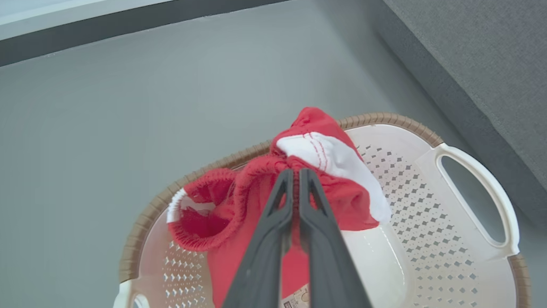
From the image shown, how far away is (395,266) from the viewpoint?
0.298 metres

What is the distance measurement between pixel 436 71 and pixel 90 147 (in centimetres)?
47.3

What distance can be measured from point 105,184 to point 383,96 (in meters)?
0.434

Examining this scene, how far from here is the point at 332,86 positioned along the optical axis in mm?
430

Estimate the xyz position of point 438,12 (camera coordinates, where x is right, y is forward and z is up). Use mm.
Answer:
(208, 306, 179)

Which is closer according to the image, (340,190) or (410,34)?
(340,190)

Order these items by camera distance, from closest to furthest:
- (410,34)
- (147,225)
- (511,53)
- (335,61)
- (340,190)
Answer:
1. (340,190)
2. (147,225)
3. (511,53)
4. (410,34)
5. (335,61)

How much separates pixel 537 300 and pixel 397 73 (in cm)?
42.5

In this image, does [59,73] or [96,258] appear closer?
[96,258]

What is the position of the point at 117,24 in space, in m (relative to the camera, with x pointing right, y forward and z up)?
(-0.241, 0.415, 0.201)

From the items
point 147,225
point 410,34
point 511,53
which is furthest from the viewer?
point 410,34

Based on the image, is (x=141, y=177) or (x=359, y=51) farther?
(x=359, y=51)

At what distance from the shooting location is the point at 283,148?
125 millimetres

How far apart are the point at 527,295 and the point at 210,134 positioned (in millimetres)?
371

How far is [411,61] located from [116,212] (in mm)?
454

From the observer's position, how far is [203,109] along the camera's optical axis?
0.382 meters

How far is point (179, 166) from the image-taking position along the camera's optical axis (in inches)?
13.50

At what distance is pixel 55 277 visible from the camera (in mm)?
274

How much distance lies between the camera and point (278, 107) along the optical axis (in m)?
0.400

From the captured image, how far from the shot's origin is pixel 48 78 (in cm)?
37.0

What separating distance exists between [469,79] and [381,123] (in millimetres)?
162

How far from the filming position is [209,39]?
0.437m

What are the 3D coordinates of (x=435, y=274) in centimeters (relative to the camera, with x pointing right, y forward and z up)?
(17.5, 25.0, -13.1)
